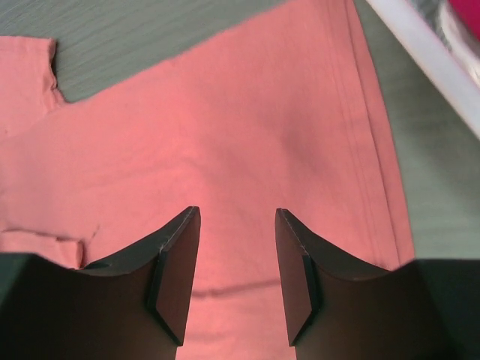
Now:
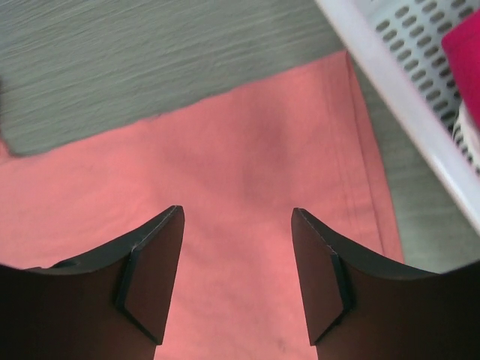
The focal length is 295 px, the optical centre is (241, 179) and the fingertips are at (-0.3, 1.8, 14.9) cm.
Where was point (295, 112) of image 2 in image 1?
[298, 40]
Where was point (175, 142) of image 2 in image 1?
[199, 78]
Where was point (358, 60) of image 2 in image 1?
out of view
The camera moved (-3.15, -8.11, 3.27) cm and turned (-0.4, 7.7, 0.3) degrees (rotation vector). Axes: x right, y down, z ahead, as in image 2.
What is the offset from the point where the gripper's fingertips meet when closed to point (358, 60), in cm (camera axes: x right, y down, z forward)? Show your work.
Same point in image 1: out of view, so can't triangulate
Depth ≈ 14.6 cm
Right of the camera ≈ 5.9 cm
Down from the camera ≈ -6.0 cm
Offset = (right, down, depth) - fingertips = (5.9, -6.0, 14.6) - (-0.3, 1.8, 14.9) = (6.2, -7.8, -0.3) cm
Would the fingertips close on that exact spot? no
